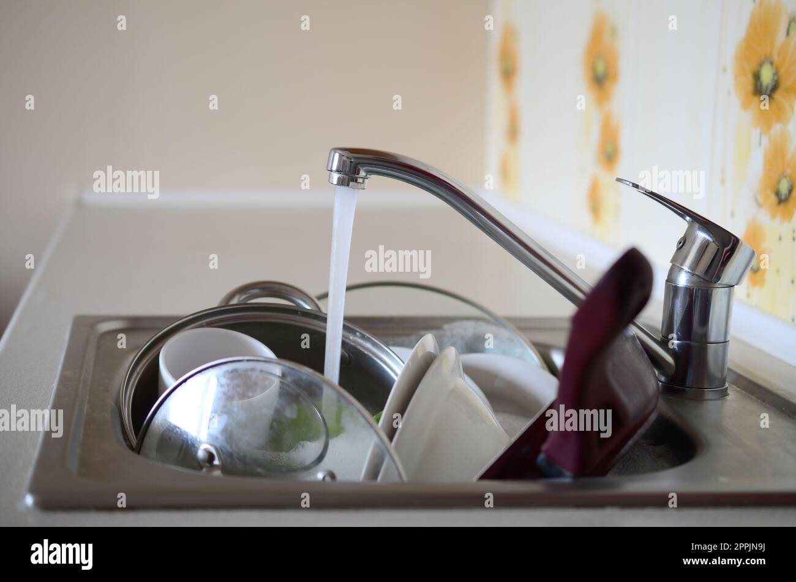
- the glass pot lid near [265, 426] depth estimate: 77.9 centimeters
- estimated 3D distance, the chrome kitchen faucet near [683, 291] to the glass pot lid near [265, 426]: 33.6 centimeters
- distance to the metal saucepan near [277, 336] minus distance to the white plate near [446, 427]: 18.9 centimeters
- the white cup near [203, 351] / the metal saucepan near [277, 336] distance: 8.1 centimeters
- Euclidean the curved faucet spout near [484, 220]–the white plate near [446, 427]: 15.9 centimeters
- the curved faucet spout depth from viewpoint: 88.5 centimeters
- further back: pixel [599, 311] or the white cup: The white cup
